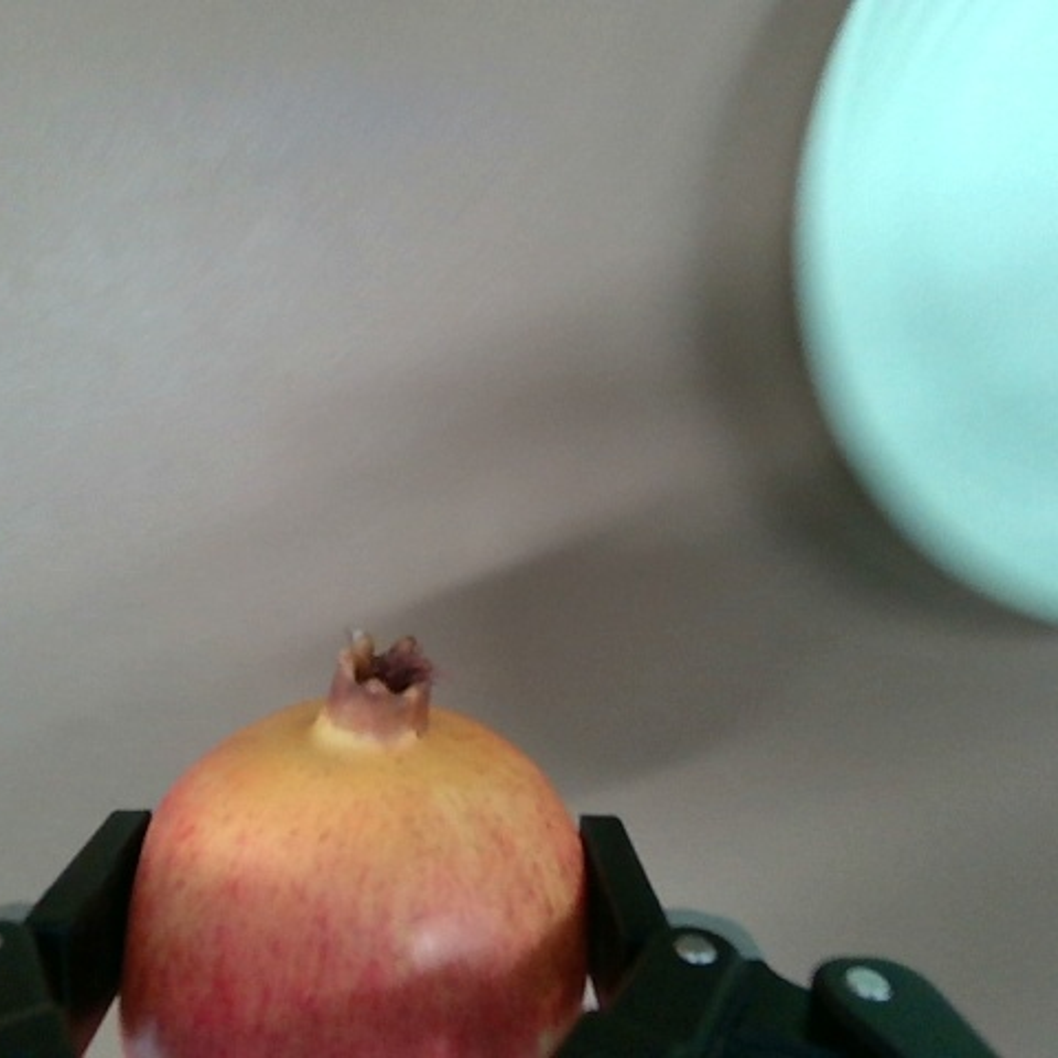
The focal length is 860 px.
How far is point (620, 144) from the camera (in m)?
0.23
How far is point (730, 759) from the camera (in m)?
0.28
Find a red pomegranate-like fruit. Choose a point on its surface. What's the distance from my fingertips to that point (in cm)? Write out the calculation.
Where the fingertips would meet: at (372, 843), depth ≈ 16.4 cm
Red pomegranate-like fruit: at (362, 876), depth ≈ 11.0 cm
Ahead = object depth - fingertip depth = 11.0 - 16.4 = -5.4 cm
Right of the fingertips ≈ 0.2 cm
Down from the fingertips ≈ -1.5 cm
Total distance = √(ahead² + right² + down²) = √((-5.4)² + 0.2² + (-1.5)²) = 5.6 cm
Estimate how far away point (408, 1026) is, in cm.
10.5
